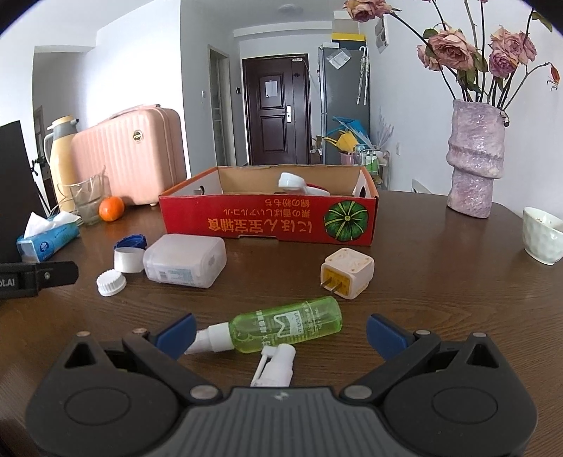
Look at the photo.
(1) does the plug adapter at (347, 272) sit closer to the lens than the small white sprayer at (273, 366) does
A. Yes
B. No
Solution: B.
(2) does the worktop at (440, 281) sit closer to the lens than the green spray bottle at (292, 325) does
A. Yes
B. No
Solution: B.
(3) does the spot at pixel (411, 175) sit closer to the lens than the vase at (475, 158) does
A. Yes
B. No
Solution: B.
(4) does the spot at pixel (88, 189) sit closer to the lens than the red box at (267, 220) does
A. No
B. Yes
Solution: A.
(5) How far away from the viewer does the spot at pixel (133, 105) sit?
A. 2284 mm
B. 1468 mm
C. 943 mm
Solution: A.
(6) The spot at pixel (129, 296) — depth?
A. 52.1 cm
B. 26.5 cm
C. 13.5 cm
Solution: B.
